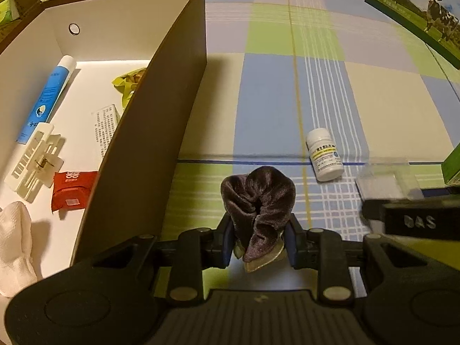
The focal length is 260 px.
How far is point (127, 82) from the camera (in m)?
0.264
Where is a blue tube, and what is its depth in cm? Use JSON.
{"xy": [45, 94], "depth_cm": 25.5}
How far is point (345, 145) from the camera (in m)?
0.271
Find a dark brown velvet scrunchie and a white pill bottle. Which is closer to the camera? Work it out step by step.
Dark brown velvet scrunchie: at (258, 202), depth ≈ 12.8 cm
White pill bottle: at (324, 155), depth ≈ 23.5 cm
Depths: 12.8 < 23.5
Answer: dark brown velvet scrunchie
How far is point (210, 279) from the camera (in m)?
0.188
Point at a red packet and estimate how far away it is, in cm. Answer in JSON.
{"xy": [72, 190], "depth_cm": 18.7}
